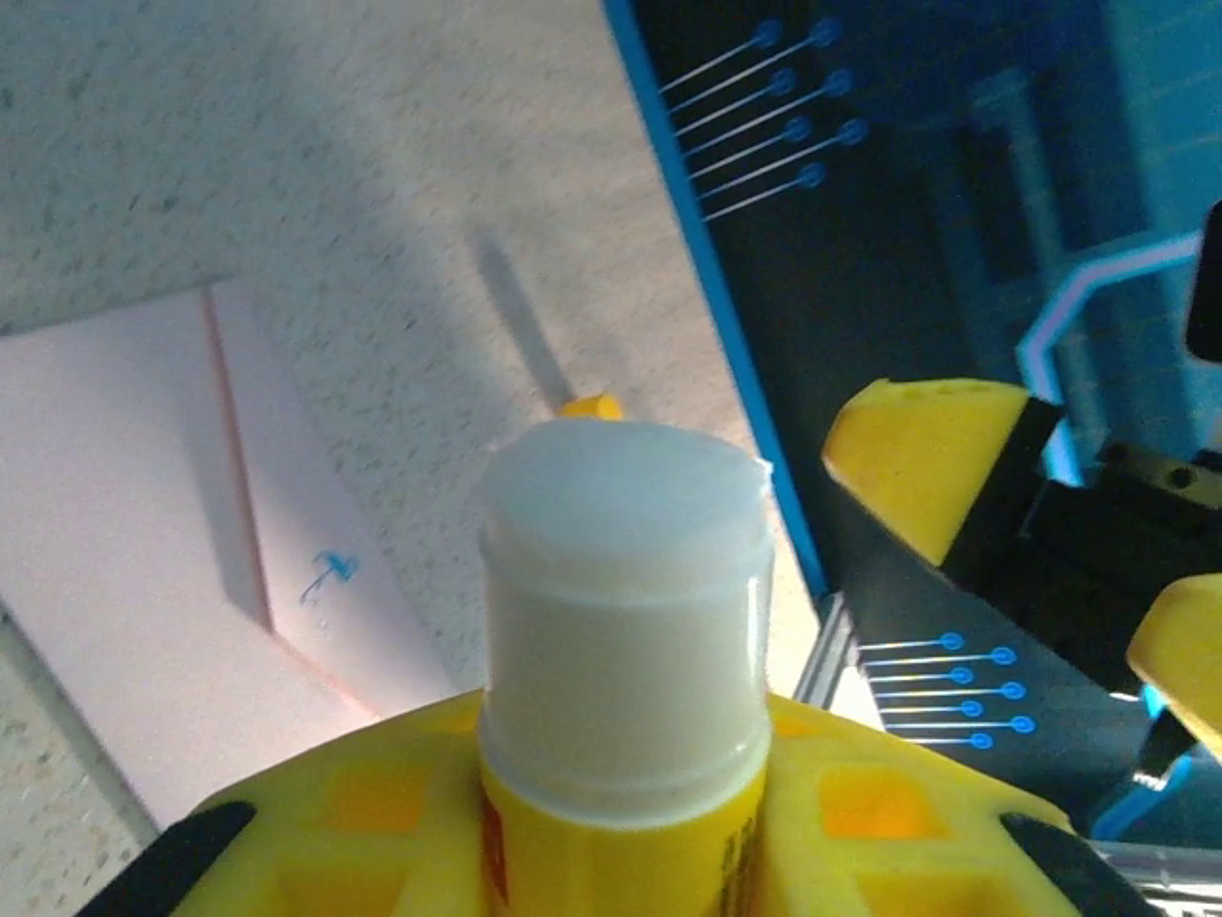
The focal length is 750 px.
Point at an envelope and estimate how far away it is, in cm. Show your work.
Location: (197, 577)
Edges: (19, 626), (330, 461)
Size in the image = √((330 − 19)² + (626 − 461)²) = 352 px
True size ≈ 10.6 cm
Distance = focal length × true size ÷ size in the image = 750 × 10.6 ÷ 352 = 22.6 cm
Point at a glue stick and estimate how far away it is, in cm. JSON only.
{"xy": [625, 539], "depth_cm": 5.0}
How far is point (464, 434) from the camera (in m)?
0.339
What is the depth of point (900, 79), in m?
0.538
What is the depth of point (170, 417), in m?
0.232
